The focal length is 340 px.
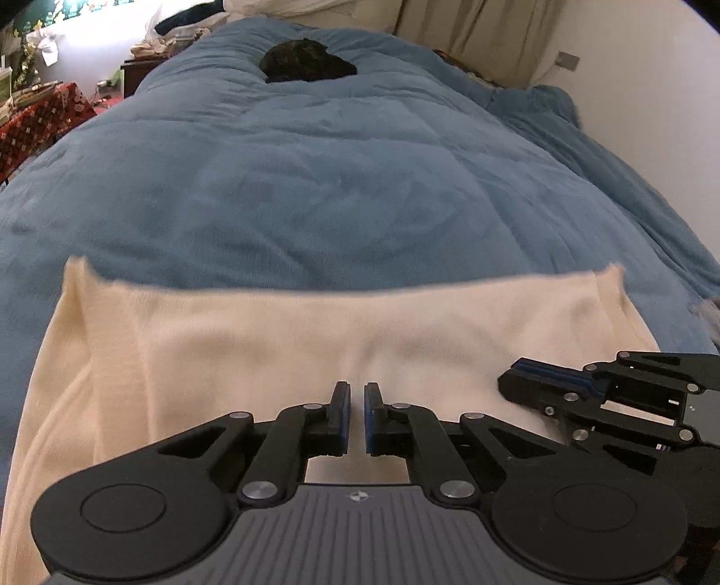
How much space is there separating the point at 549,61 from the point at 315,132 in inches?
64.60

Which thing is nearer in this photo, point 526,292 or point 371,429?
point 371,429

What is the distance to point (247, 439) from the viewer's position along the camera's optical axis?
88mm

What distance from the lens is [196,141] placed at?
322 millimetres

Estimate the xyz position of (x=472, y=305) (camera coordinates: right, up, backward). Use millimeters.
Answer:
(76, 6, -214)

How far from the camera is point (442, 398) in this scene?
0.172 m

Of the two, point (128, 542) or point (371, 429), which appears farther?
point (371, 429)

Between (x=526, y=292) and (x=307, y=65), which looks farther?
(x=307, y=65)

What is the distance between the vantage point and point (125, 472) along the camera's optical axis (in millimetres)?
56

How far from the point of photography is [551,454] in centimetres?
6.9

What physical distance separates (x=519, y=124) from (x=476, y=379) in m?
1.280

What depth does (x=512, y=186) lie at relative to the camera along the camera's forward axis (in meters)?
0.357

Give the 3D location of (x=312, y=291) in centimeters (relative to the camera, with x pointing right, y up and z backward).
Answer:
(-3.0, 1.5, -22.3)

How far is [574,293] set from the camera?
23.0cm

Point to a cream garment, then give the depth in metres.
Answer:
(270, 333), 0.178 metres

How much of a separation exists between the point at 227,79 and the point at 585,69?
1.499 metres

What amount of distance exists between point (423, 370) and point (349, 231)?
13.1 centimetres

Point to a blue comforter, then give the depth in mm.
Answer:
(315,180), 301 mm

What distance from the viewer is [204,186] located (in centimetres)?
26.2

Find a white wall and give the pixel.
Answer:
(653, 113)
